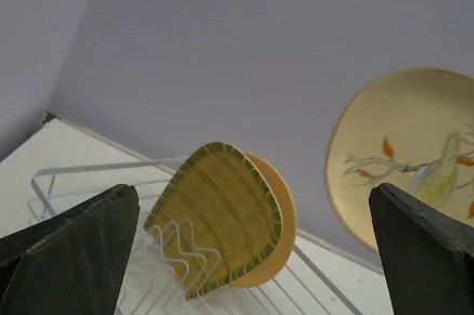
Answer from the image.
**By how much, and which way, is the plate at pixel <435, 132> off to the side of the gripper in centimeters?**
16.7 cm right

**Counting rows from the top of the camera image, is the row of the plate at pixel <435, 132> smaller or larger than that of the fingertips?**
smaller

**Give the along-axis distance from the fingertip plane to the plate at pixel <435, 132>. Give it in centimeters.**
18.8 cm

